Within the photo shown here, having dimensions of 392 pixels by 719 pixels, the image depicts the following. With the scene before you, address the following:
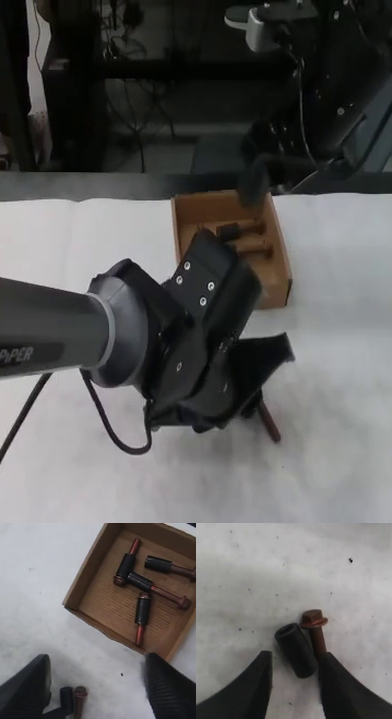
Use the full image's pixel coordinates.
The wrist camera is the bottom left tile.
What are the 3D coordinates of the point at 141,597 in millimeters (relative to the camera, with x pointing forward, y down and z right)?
(278, -33, 60)

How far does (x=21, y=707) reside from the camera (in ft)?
0.256

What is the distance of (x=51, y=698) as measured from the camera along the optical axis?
1.007 ft

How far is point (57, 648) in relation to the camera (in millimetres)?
311

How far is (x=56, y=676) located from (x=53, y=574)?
0.523ft

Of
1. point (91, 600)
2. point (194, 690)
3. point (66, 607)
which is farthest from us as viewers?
point (91, 600)

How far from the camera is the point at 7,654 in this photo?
323 mm

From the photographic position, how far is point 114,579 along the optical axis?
0.295 m

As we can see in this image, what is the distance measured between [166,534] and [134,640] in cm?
15.1

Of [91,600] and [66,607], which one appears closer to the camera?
[66,607]

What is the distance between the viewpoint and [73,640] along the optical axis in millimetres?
308

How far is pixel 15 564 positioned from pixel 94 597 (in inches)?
5.74

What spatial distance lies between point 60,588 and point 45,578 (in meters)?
0.030

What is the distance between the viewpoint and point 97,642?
0.989 ft

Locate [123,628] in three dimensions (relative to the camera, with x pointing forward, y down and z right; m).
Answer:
(0.296, 0.011, 0.037)

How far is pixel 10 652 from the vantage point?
323mm

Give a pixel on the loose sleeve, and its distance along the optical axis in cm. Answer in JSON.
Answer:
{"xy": [66, 699], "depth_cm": 28.7}

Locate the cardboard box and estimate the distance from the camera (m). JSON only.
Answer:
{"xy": [85, 568], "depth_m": 0.275}

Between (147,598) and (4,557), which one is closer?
(147,598)
